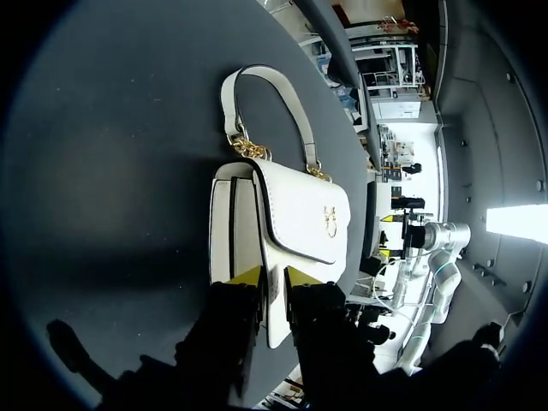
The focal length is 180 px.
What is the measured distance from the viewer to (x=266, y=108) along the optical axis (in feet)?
0.60

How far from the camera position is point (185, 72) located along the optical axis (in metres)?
0.10

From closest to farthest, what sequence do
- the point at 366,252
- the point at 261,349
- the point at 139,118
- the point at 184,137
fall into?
the point at 139,118 < the point at 184,137 < the point at 261,349 < the point at 366,252

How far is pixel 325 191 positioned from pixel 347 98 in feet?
13.15

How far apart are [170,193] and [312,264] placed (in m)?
0.12

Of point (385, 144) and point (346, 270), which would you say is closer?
point (346, 270)

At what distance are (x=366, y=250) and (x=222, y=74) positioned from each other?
67.90 inches

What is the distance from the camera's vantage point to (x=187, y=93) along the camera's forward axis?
0.351ft

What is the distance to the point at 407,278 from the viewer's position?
149.4 cm

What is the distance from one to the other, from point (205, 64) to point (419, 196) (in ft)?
19.98

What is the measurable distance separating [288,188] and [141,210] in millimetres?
101

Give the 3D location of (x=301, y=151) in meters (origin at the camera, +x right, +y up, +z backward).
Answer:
(0.040, 0.075, -0.250)

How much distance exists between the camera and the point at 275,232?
10.6 centimetres

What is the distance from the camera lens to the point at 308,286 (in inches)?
3.32

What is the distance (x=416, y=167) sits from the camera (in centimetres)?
388.2

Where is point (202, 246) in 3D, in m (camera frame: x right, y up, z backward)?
(-0.055, -0.033, -0.130)

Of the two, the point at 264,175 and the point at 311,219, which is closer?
the point at 264,175

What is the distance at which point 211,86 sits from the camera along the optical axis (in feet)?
0.40

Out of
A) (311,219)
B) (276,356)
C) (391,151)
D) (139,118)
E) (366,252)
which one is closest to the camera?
(139,118)

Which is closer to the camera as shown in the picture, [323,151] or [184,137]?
[184,137]

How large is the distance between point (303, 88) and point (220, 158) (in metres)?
0.21

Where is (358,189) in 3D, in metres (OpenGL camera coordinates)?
(0.320, 0.052, -0.635)

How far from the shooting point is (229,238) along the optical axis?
123 millimetres
